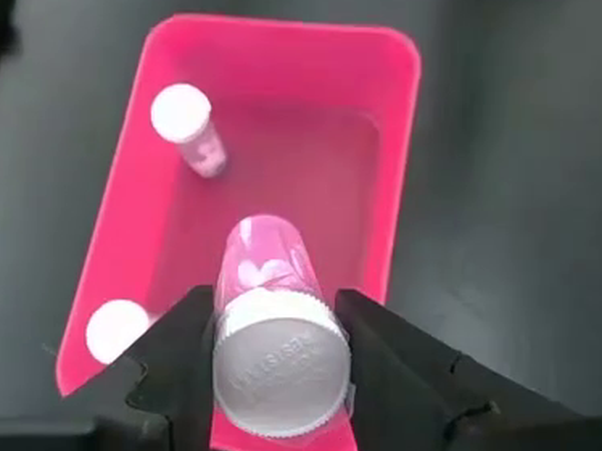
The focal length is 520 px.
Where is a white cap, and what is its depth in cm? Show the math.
Position in the image: (280, 348)
Edge pixels: (282, 290), (282, 437)
Span in pixels = 437 − 290 = 147 px
Real span ≈ 2.7 cm
Distance from the camera = focal length × real span ÷ span in pixels = 520 × 2.7 ÷ 147 = 9.6 cm
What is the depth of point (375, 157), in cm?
28.4
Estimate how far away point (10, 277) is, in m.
0.311
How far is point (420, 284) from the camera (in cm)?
26.2
